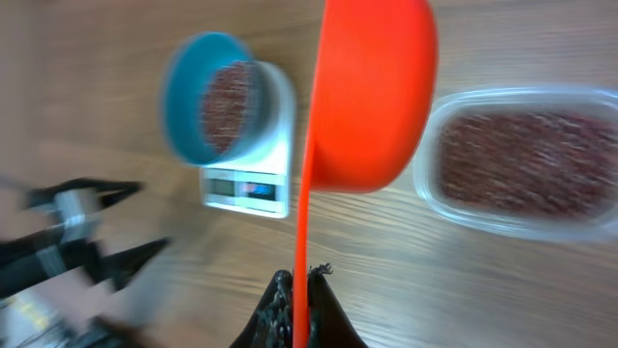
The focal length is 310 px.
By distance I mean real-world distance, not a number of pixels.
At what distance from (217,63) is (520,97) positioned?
1.198ft

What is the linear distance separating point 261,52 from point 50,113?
0.72m

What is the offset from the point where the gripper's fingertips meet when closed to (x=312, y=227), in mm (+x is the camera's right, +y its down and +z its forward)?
(8, 40, 333)

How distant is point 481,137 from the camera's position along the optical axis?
301mm

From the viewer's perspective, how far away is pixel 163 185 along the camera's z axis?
23.28 inches

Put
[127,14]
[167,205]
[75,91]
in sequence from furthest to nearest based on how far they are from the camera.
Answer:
[75,91], [127,14], [167,205]

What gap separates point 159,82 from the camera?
0.61m

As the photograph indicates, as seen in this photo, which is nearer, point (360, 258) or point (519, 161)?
point (519, 161)

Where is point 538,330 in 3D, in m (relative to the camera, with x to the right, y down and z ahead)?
(0.224, 0.152, 0.300)

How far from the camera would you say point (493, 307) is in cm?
31.9

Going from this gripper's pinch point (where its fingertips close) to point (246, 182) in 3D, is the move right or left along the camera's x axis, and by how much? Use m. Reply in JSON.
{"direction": "left", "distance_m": 0.088}

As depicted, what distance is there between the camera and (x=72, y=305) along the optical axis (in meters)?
0.75

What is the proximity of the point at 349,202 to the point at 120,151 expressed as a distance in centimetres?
53.4

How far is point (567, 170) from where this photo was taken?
26.6cm

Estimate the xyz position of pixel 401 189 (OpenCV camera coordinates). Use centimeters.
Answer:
(11.2, 2.0, 37.0)

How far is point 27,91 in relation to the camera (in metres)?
0.83

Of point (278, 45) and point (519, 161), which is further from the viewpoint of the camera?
point (278, 45)

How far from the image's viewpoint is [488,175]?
0.975 feet

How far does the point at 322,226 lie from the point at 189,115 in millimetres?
246

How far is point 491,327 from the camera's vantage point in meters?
0.32

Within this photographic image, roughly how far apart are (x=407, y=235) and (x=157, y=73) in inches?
21.63

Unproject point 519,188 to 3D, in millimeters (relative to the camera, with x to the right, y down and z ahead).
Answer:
(193, 15, 283)

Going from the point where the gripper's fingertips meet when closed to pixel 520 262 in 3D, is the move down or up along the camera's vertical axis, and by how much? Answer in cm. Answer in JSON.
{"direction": "down", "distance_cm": 5.4}

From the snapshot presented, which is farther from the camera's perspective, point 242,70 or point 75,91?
point 75,91

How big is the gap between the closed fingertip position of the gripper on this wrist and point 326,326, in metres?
0.03

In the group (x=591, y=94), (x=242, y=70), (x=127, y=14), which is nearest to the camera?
(x=591, y=94)

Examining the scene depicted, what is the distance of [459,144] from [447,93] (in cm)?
6.9
